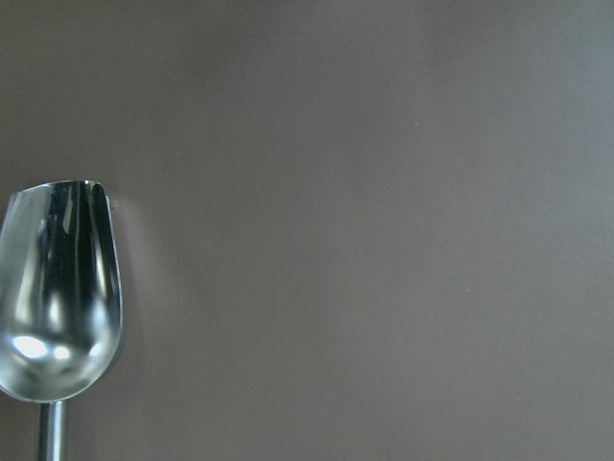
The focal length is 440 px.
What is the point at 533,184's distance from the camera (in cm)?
30.6

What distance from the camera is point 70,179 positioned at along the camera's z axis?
0.322 meters

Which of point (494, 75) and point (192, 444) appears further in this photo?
point (192, 444)

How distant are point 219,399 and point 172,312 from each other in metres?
0.071

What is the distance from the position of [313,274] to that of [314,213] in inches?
1.69

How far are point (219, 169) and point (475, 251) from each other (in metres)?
0.189

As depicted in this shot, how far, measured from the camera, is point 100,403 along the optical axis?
32.7cm

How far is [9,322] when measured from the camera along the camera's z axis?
0.973ft

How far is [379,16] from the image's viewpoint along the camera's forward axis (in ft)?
1.006

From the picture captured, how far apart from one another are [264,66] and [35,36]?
16.9 cm

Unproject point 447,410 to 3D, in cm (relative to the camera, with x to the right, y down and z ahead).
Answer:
(9.9, 12.8, 31.4)

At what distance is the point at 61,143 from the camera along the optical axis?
1.053ft

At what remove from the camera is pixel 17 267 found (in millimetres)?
301

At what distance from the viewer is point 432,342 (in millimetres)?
313

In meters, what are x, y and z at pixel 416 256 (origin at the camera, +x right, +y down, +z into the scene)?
(0.076, 0.019, 0.311)

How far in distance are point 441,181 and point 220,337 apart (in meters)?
0.193

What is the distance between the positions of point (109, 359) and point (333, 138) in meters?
0.224

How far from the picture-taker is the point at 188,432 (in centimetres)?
32.4

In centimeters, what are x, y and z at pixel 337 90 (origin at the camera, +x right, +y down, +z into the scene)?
(2.0, -9.7, 31.0)
